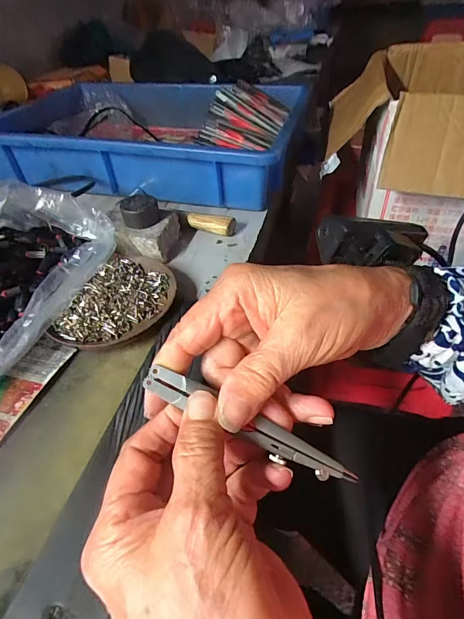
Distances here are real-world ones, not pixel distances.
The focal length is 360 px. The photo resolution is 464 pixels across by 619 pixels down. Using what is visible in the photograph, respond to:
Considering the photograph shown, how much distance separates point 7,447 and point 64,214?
8.88 inches

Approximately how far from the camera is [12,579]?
7.08 inches

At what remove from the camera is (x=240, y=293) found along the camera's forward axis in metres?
0.174

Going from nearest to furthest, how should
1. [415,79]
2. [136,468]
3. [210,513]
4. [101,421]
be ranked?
[210,513]
[136,468]
[101,421]
[415,79]

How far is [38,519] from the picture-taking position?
0.202 metres

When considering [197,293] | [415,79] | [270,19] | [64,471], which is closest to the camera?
[64,471]

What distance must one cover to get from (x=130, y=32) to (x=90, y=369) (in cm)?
107.0

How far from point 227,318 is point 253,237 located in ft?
0.790

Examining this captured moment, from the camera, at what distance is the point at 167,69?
1.089 m

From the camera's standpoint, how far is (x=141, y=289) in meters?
0.319

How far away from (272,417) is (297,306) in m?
0.056

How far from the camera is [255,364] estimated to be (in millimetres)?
165

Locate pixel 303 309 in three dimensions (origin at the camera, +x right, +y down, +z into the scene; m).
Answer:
(0.034, 0.000, 0.169)

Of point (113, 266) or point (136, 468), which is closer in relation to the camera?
point (136, 468)

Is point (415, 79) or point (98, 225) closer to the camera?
point (98, 225)

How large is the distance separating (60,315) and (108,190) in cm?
24.2

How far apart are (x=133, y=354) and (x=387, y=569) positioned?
236 millimetres

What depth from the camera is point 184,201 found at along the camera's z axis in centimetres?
46.7

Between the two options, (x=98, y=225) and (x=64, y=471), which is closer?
(x=64, y=471)

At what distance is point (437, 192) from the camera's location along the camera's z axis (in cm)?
40.1

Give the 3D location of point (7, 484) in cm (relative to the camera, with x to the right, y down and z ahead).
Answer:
(-13.6, 10.6, 21.6)

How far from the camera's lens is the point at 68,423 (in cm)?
24.5

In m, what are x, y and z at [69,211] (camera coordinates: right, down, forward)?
(-0.164, -0.099, 0.358)
